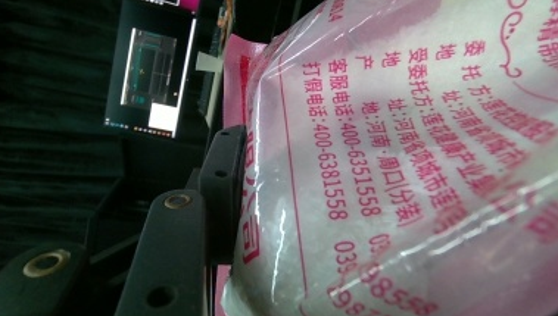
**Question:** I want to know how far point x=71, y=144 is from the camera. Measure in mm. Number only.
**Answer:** 1895

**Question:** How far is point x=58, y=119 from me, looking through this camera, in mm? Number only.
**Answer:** 1855

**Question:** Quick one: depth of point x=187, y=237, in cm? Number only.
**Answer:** 6.2

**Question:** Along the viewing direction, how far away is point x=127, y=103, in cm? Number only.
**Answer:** 163.8

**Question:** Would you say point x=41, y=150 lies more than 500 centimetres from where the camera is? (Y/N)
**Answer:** N.

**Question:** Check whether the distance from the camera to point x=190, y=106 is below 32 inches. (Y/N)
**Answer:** N.

